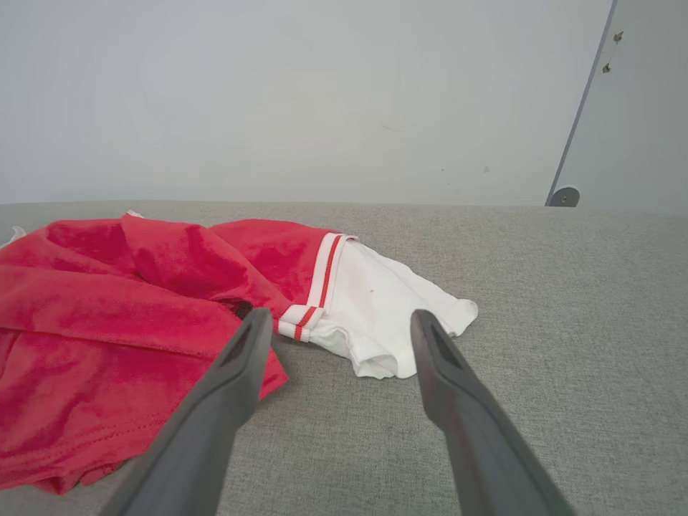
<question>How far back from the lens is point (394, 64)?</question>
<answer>Roughly 0.477 m from the viewpoint.</answer>
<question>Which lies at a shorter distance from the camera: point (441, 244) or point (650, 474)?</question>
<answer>It looks like point (650, 474) is nearer.</answer>
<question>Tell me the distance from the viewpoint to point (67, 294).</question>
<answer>0.198 m.</answer>
